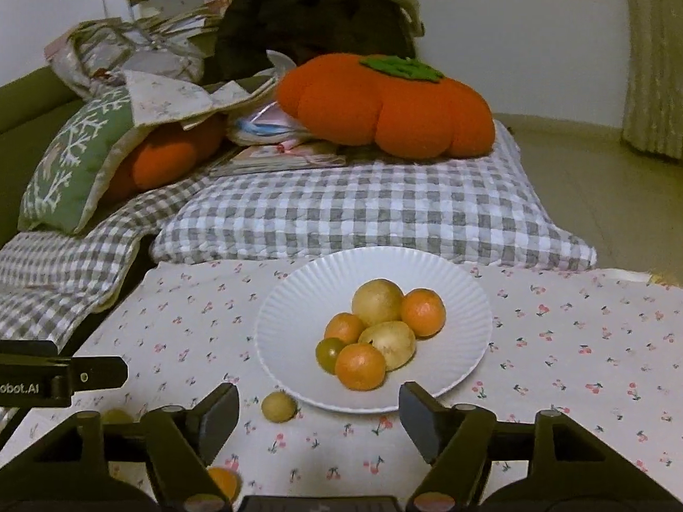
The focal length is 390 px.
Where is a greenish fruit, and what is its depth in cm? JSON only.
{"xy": [330, 354], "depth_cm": 32.2}
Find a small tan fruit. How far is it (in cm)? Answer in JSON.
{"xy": [278, 406], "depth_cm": 31.8}
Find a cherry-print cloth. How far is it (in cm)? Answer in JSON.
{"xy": [584, 363], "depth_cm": 30.5}
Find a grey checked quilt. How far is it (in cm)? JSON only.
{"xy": [348, 216], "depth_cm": 48.5}
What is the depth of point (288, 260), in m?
0.506
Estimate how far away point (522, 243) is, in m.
0.418
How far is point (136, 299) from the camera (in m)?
0.520
